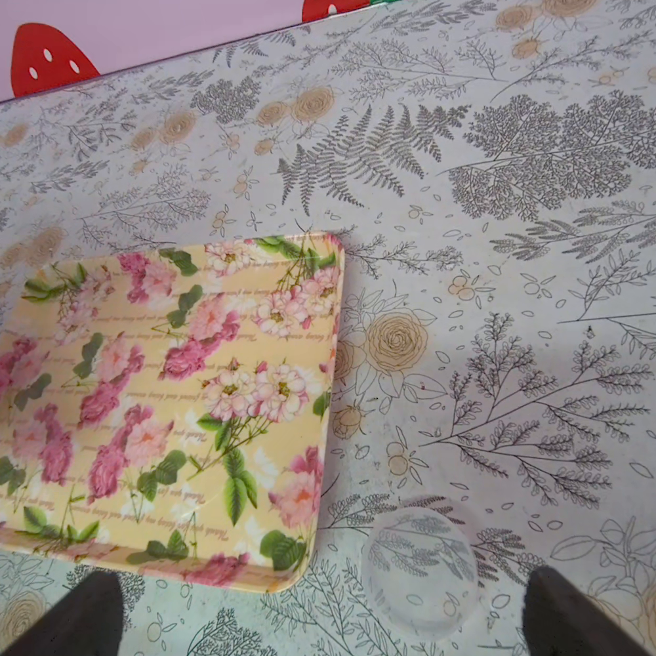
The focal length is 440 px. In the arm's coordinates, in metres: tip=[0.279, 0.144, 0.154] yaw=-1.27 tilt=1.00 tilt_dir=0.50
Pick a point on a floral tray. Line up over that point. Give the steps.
Floral tray: at (145, 433)
Where the gripper would land: (410, 606)
Error right in the picture: about -0.170 m
Error up in the picture: about 0.097 m
Picture right, in the arm's axes = (cos(yaw), sin(yaw)) = (cos(-1.27), sin(-1.27)) = (0.296, -0.955)
Picture up, in the arm's axes = (-sin(yaw), cos(yaw)) = (0.955, 0.296)
Move = error right * picture right + error up * picture up = -0.170 * (0.296, -0.955) + 0.097 * (0.955, 0.296) = (0.042, 0.191) m
New position = tip + move = (0.279, 0.144) + (0.042, 0.191) = (0.321, 0.335) m
Length of the move = sqrt(0.042^2 + 0.191^2) = 0.196 m
Lined up before the move (within 0.02 m)? 0.196 >= 0.02, so no
